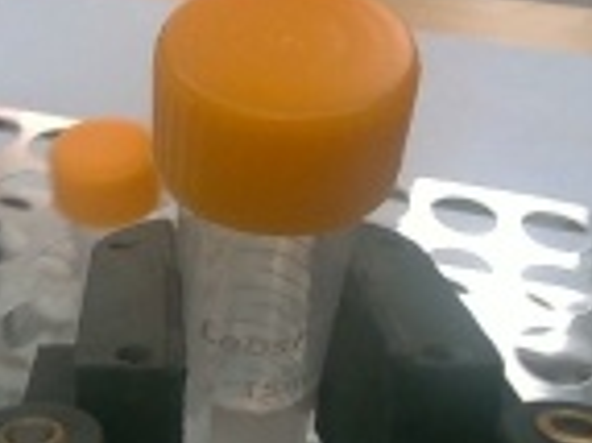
Tell me the distance from the viewpoint to the spot at column 565, row 440. Use centimeters.
7.4

Camera distance of the spot at column 507, row 93, in centimeters?
45.0

Judge whether the spot at column 233, row 329 lies more than 20 cm away from the camera.
no

I'm wondering how far the spot at column 233, row 329 is from the spot at column 565, row 440. Use centimeters.
2.9

Q: distance between the spot at column 163, row 420 and the spot at column 267, row 374, in centimeters?
1.2

If I'm looking through this camera, how far away is the spot at column 267, row 374, in centimeters?
8.4

depth of the spot at column 428, row 283
Use centimeters.
9.1

